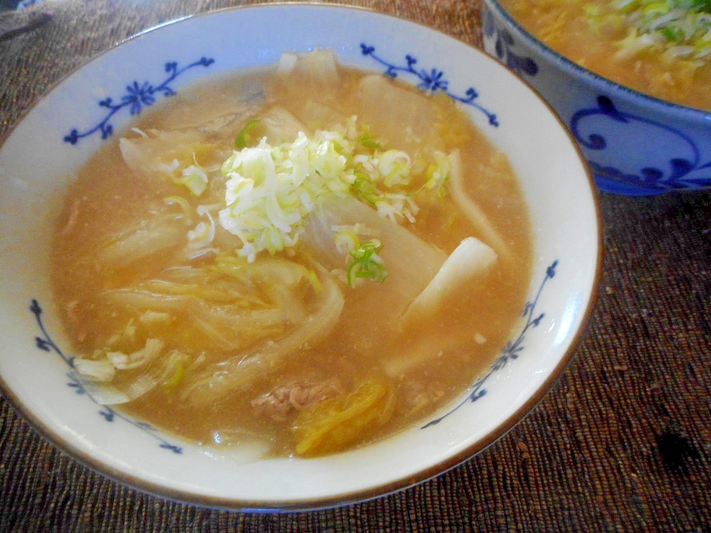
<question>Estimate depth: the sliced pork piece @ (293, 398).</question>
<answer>approximately 19 centimeters</answer>
